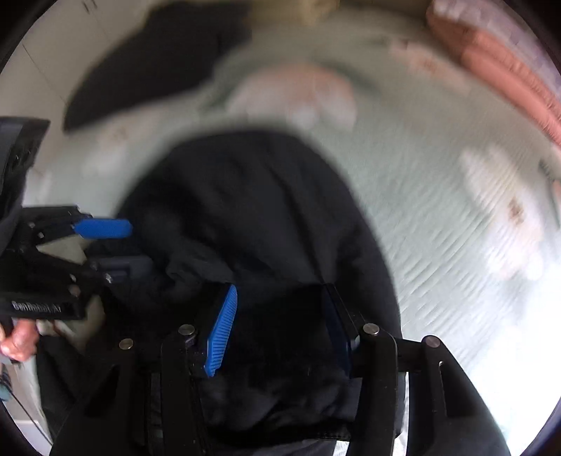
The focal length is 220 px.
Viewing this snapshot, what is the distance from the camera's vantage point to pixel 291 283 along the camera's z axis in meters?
0.142

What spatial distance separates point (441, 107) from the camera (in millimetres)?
234

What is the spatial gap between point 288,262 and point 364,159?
15.0cm

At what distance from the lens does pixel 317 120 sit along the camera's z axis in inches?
9.52

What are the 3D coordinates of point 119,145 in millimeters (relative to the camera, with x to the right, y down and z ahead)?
(-305, -170, 301)

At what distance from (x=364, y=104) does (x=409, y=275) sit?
0.767 ft

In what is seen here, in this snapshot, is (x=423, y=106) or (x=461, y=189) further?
(x=423, y=106)

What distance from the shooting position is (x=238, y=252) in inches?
5.72

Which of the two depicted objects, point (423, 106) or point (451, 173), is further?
point (423, 106)

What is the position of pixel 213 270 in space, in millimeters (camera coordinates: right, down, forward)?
(-47, 26, 146)

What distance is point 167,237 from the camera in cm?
15.0

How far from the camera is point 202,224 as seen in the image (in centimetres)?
15.0

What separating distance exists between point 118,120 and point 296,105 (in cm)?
36.8

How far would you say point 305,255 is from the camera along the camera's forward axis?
145 millimetres

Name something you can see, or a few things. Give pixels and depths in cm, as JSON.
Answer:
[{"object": "jacket", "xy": [252, 217], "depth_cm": 14.6}]

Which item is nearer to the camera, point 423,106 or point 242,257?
point 242,257

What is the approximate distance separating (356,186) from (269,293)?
0.136m

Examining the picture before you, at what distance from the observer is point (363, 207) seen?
0.638 ft
